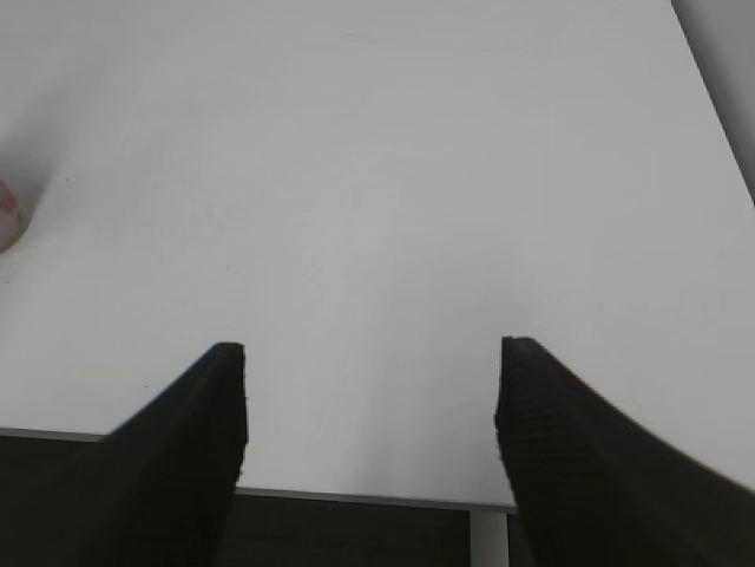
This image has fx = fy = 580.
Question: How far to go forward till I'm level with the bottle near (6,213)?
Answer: About 31.2 cm

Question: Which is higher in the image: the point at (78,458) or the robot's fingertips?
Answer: The robot's fingertips

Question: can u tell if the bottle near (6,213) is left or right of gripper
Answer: Left

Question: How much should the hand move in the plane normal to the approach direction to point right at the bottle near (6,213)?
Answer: Left: 26.4 cm / down: 7.1 cm

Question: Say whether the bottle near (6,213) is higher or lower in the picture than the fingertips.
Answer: Higher

